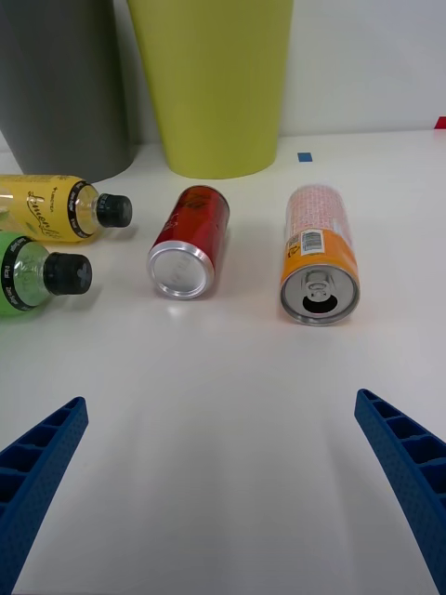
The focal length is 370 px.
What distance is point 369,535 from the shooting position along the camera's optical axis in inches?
6.21

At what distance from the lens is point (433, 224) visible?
1.171 feet

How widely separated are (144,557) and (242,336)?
14.0 centimetres

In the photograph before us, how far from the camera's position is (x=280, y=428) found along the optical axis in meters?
0.200

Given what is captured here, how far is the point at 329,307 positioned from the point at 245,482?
0.126m

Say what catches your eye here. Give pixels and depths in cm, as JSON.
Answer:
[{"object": "gray bin", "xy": [60, 85], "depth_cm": 41.3}, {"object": "short red can", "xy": [192, 240], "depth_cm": 26.3}, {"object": "light green bin", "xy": [216, 79], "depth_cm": 39.6}, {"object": "yellow-labelled bottle", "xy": [51, 206], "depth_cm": 32.8}, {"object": "green-labelled bottle", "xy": [28, 274], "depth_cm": 25.7}]

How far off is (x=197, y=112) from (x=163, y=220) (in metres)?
0.138

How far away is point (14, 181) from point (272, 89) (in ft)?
1.000

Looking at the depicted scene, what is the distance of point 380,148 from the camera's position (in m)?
0.532

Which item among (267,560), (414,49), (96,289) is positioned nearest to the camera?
(267,560)

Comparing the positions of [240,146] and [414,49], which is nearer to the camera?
[240,146]

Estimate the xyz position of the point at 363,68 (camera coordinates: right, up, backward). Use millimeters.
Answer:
(211, 342, -536)

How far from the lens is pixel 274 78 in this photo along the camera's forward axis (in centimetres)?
42.3

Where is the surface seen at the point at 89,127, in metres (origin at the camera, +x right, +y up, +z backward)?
(-0.167, 0.216, -0.458)

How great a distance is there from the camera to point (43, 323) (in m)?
0.277

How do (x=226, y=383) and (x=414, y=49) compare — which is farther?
(x=414, y=49)

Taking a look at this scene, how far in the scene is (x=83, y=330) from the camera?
0.884ft

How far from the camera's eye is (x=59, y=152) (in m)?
0.463
